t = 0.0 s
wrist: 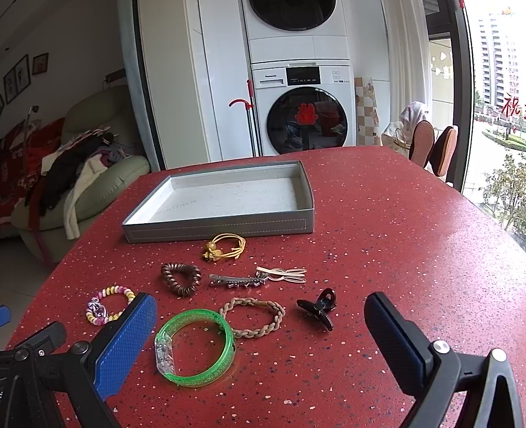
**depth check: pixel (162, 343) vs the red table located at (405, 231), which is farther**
The red table located at (405, 231) is further.

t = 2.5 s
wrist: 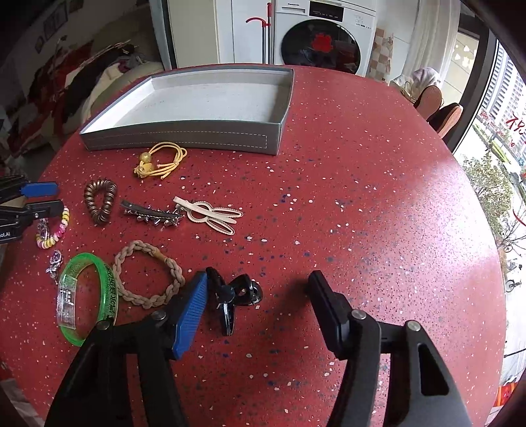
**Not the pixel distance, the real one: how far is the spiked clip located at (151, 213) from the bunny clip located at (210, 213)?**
About 4.9 centimetres.

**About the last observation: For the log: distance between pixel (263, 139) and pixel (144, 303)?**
Roughly 16.2 centimetres.

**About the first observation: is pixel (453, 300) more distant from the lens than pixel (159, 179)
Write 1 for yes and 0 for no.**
0

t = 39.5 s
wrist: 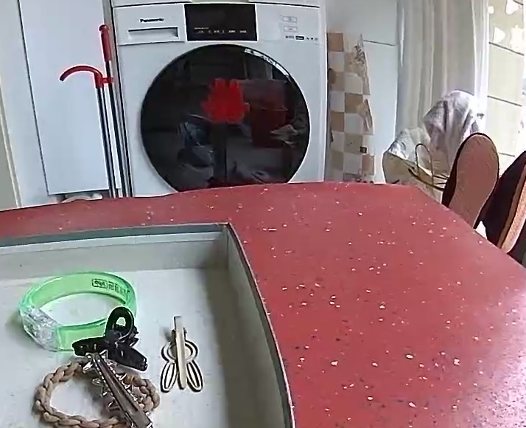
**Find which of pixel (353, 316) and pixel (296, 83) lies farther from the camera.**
Pixel (296, 83) sits farther back.

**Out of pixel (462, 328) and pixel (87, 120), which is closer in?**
Pixel (462, 328) is nearer.

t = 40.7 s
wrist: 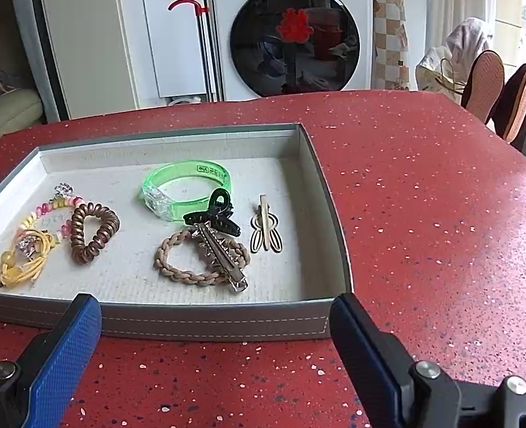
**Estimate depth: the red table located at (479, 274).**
21.5 centimetres, roughly.

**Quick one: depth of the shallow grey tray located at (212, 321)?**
Its depth is about 16.9 centimetres.

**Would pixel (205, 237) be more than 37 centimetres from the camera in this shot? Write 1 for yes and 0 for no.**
0

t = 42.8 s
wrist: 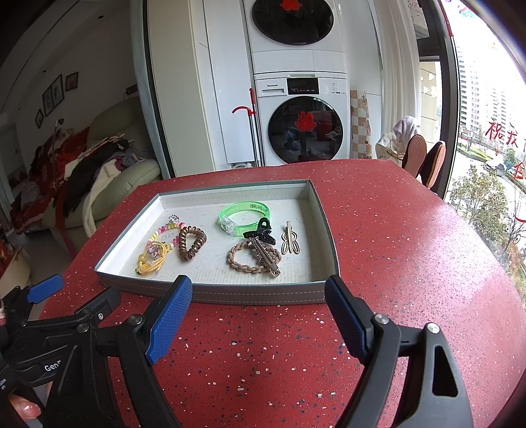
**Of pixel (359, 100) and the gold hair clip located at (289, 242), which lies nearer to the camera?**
It's the gold hair clip located at (289, 242).

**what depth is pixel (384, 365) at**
It's 4.3 centimetres away.

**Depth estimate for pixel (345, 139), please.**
Looks like 118.2 centimetres.

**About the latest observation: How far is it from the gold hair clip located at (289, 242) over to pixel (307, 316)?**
~10.2 centimetres

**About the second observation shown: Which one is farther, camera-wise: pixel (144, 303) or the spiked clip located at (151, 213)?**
The spiked clip located at (151, 213).

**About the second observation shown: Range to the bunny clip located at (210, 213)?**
I'd say 14.9 centimetres.

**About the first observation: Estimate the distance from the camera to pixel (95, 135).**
About 113.4 centimetres.

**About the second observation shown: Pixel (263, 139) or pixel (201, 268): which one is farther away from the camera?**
Looks like pixel (263, 139).

